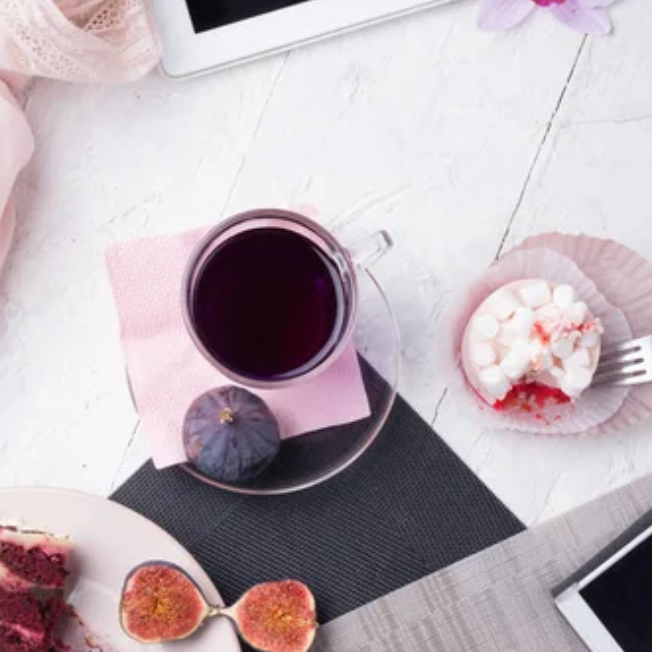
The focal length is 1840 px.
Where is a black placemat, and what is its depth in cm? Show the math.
Pixel: (333, 519)
Edge pixels: (117, 499), (507, 511)
Apparent span = sqrt((507 - 117)^2 + (511 - 499)^2) = 390 px
Real span: about 19.4 cm
Depth = focal length * real span / apparent span = 1840 * 19.4 / 390 = 91.5 cm
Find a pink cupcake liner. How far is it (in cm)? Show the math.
Pixel: (599, 308)
Edge pixels: (526, 243), (576, 434)
Apparent span = sqrt((576 - 526)^2 + (434 - 243)^2) = 197 px
Real span: about 9.7 cm
Depth = focal length * real span / apparent span = 1840 * 9.7 / 197 = 90.6 cm
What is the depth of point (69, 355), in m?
0.912
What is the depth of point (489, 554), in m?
0.916
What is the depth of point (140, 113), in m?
0.918
